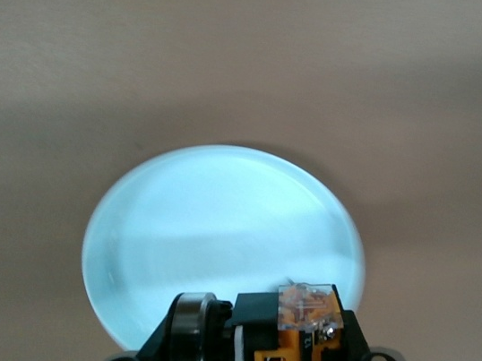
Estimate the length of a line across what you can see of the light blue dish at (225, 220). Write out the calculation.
Real size ≈ 17.3 cm
Edge pixels: (83, 263), (348, 214)
Size in the image = √((348 − 83)² + (263 − 214)²) = 269 px
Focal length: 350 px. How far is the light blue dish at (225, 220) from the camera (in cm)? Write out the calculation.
Distance from the camera = focal length × real size / size in the image = 350 × 17.3 / 269 = 22.5 cm
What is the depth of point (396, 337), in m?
0.285
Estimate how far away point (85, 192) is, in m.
0.225
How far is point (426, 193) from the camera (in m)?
0.243
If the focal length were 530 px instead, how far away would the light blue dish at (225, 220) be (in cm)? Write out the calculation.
Distance from the camera = focal length × real size / size in the image = 530 × 17.3 / 269 = 34.1 cm
